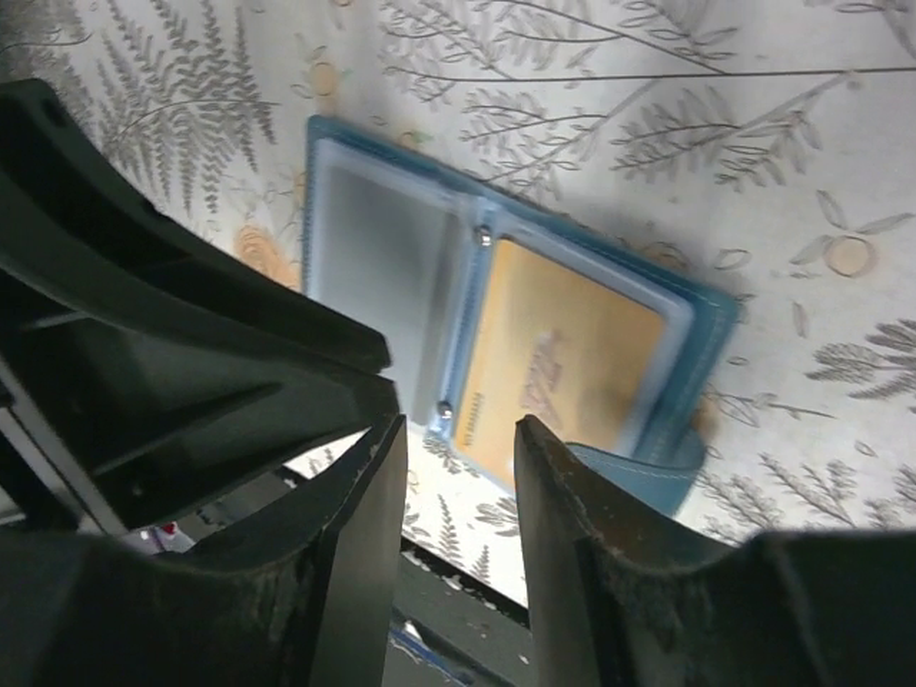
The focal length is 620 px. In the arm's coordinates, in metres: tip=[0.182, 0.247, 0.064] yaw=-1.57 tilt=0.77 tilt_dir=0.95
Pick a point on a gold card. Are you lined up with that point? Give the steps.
Gold card: at (568, 337)
Spot straight below the gripper: (562, 355)
Error right in the picture: about 0.002 m
Error up in the picture: about 0.007 m
Picture right, in the arm's axes = (cos(yaw), sin(yaw)) = (cos(-1.57), sin(-1.57)) = (0.001, -1.000)
Picture up, in the arm's axes = (-sin(yaw), cos(yaw)) = (1.000, 0.001)
Move = error right * picture right + error up * picture up = 0.002 * (0.001, -1.000) + 0.007 * (1.000, 0.001) = (0.007, -0.002) m
Target = tip + move = (0.182, 0.247) + (0.007, -0.002) = (0.189, 0.245) m
Distance to move = sqrt(0.007^2 + (-0.002)^2) = 0.007 m
Lined up (within 0.02 m)? 0.007 < 0.02, so yes
